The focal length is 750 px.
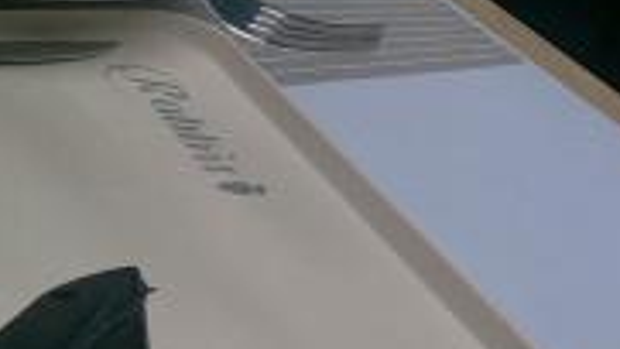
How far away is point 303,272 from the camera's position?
274 mm

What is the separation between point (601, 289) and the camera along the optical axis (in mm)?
320

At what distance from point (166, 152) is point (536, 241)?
16.9 centimetres

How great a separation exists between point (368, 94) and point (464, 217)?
104 mm

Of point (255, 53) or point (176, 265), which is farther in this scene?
point (255, 53)

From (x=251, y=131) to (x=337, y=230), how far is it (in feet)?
0.226

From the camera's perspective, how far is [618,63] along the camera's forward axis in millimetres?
1571

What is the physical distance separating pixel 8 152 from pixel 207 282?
9.2cm

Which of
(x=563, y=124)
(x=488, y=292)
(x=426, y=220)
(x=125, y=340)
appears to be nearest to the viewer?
(x=125, y=340)

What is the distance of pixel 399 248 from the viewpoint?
0.969 ft

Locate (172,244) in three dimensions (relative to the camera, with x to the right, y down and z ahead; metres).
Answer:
(-0.048, 0.025, 0.268)

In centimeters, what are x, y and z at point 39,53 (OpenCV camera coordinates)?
(-11.6, -5.1, 34.2)

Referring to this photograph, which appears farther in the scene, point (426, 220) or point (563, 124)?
point (563, 124)

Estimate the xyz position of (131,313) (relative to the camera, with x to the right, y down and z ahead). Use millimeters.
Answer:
(-20, 16, 87)

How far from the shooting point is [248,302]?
0.254 meters

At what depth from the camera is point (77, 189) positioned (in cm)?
27.8

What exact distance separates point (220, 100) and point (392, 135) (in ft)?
0.287

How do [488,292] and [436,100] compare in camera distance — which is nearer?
[488,292]

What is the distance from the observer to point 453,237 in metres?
0.322

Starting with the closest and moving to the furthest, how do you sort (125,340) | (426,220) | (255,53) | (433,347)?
(125,340)
(433,347)
(426,220)
(255,53)

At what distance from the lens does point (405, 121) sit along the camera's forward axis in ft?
1.296

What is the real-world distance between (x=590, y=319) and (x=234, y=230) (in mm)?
153

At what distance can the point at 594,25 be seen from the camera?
159.0cm
